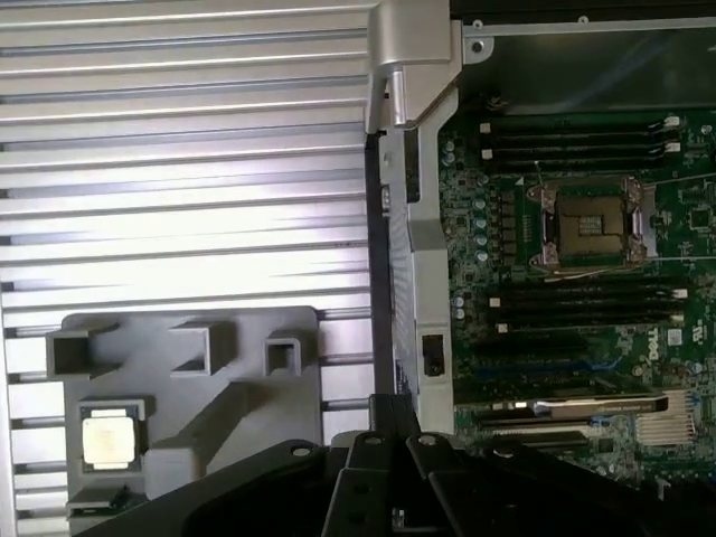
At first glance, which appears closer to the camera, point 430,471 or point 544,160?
point 430,471

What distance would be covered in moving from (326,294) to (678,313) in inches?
11.34

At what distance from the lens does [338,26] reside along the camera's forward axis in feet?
1.23

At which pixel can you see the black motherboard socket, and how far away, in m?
[590,227], 0.354 m

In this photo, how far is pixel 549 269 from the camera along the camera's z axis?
356 millimetres

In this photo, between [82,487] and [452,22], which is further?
[82,487]

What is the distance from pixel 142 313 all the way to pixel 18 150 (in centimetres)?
17.7

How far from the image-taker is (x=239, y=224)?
37.4 centimetres

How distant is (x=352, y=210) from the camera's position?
1.227ft

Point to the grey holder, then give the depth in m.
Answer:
(225,337), 0.366 m

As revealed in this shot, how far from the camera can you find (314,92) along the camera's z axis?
371mm

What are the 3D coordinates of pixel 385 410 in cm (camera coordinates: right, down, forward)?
(0.9, 4.2, 13.4)

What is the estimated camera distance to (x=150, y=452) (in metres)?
0.23

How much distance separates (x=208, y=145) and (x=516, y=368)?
0.32 m

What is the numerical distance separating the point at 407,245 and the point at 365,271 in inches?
6.19

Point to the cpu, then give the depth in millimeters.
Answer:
(113,437), 355 millimeters

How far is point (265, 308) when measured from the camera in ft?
1.23

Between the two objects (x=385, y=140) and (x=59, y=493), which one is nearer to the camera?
(x=385, y=140)

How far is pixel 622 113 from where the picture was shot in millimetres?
353

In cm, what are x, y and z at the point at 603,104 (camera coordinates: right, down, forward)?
(19.5, -13.4, 34.5)
